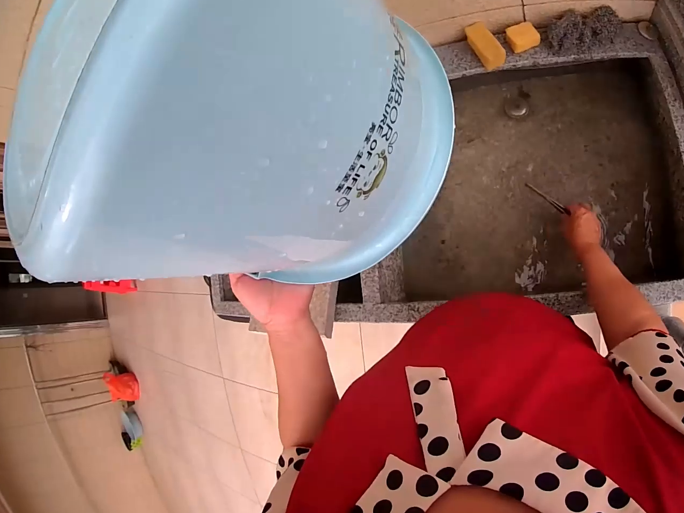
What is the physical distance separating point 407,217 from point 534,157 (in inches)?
21.02

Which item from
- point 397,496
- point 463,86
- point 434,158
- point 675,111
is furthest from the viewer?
point 463,86

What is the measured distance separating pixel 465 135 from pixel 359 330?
113.4cm

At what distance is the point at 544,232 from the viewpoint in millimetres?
592

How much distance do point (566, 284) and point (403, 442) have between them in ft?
1.874

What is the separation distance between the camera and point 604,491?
11.4cm

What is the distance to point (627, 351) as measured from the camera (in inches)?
9.21

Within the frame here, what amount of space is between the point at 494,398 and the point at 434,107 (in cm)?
26.0

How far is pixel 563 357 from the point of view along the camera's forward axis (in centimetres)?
23.9

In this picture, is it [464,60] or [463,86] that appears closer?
[464,60]

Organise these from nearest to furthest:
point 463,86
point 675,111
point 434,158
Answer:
point 434,158 < point 675,111 < point 463,86

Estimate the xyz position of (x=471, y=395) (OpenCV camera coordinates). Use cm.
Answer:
(10.0, 11.5, 23.6)

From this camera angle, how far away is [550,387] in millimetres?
212

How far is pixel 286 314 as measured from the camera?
34.4 cm

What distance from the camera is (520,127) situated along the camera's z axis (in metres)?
0.644

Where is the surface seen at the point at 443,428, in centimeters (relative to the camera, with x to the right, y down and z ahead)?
(7.2, 13.3, 22.1)

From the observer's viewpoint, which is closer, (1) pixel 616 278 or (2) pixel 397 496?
(2) pixel 397 496

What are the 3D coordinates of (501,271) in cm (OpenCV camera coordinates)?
(34.2, 3.6, 65.8)

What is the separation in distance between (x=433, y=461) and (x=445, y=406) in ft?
0.170

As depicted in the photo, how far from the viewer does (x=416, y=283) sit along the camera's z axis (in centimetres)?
75.1

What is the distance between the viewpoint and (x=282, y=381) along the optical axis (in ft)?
1.188

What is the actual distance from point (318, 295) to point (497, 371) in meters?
0.488

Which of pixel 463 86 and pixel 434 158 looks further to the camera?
pixel 463 86
